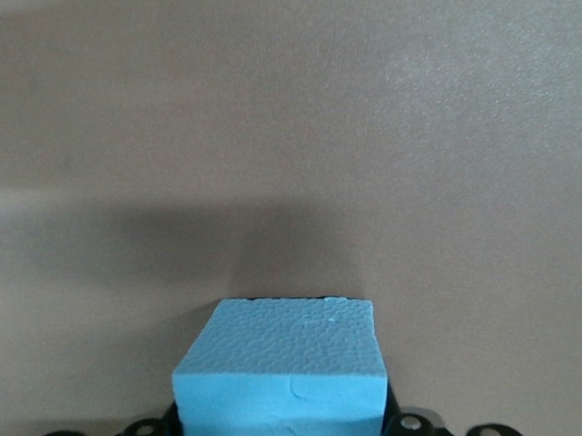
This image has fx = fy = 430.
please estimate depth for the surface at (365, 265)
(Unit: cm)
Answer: 16.8 cm.
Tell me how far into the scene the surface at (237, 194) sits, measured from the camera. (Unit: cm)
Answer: 16.8 cm.
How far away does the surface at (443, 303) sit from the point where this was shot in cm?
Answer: 16.8 cm.
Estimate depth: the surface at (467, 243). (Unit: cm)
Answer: 16.3 cm.
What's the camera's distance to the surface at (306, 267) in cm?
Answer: 17.0 cm.
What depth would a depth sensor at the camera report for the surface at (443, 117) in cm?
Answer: 15.7 cm.
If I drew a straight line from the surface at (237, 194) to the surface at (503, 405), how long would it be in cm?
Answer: 14.0 cm.
